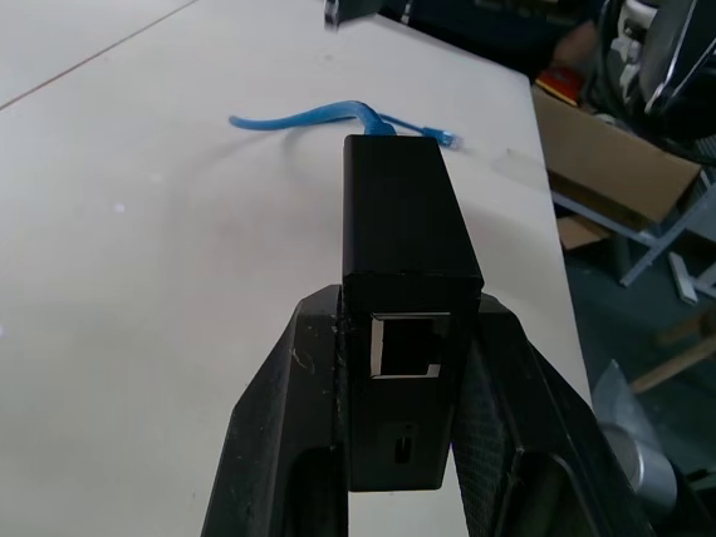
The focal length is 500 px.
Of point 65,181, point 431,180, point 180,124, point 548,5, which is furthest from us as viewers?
point 180,124

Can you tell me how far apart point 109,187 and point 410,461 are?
25.4cm

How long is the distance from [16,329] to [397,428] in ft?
0.630

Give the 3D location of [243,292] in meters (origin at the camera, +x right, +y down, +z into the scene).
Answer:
(-0.059, 0.013, 0.254)

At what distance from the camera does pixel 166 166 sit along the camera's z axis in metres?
0.305

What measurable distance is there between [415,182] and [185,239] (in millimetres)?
205

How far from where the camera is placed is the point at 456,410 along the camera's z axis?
8.3 centimetres

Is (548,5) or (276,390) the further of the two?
(548,5)

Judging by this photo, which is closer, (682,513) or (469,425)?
(469,425)

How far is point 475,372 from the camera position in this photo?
7.3cm

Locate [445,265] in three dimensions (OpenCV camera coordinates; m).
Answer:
(0.013, 0.000, 0.073)

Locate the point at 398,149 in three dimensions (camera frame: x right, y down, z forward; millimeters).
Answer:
(8, -24, 101)

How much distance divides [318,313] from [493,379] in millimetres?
29

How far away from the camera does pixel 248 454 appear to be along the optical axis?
0.200ft

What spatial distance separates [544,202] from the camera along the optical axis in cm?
41.2

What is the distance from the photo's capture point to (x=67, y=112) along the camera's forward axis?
0.312 meters

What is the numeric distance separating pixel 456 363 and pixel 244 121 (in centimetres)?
32.5

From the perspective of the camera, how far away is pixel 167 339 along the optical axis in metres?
0.223

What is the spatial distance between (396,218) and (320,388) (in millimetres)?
31

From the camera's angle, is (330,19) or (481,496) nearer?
(481,496)

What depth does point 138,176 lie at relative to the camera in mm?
291

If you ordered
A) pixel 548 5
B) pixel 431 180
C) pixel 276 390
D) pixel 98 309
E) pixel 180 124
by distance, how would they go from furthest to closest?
pixel 180 124, pixel 98 309, pixel 548 5, pixel 431 180, pixel 276 390

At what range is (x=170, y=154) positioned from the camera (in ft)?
1.032
